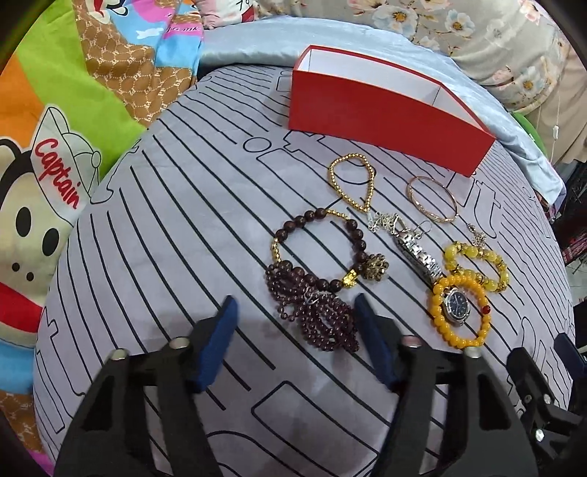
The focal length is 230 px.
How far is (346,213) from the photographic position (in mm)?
162

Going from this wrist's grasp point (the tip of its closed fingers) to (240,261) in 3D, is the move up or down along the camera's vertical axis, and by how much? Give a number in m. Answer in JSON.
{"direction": "up", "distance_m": 0.021}

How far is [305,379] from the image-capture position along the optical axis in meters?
0.10

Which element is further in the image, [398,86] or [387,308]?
[398,86]

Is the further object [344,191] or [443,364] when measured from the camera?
[344,191]

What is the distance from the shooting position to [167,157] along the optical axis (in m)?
0.18

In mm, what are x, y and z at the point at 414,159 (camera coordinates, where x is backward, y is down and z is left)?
(-208, -85, -131)

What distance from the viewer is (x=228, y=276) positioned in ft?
0.43

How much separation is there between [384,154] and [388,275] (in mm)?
130

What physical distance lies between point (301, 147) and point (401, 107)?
105 mm

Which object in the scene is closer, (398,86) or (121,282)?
(121,282)

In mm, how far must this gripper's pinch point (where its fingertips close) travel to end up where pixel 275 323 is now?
19

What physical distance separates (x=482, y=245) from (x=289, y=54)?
1.337 feet

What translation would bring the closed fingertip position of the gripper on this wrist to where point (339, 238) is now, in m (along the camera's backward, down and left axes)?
(-0.021, -0.035, -0.031)

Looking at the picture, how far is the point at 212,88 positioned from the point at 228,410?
0.37 meters

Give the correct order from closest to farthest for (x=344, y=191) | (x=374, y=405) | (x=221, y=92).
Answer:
(x=374, y=405), (x=344, y=191), (x=221, y=92)

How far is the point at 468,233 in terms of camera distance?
16.7cm

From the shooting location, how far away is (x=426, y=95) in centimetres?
28.1

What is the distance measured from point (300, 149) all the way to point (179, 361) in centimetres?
18.8

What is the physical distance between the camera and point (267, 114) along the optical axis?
22.6 centimetres

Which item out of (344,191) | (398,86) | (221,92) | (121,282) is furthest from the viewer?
(398,86)

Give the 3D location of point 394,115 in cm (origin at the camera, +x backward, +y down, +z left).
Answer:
(-17.6, -11.7, -9.6)

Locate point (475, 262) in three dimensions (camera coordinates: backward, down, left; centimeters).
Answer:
(-15.2, 2.2, -16.1)

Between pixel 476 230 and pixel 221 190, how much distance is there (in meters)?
0.24

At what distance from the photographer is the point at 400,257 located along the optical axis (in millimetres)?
149

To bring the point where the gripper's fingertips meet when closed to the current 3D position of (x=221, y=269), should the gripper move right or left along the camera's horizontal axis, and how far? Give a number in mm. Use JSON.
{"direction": "left", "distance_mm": 44}

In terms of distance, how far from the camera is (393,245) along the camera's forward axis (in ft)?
0.50
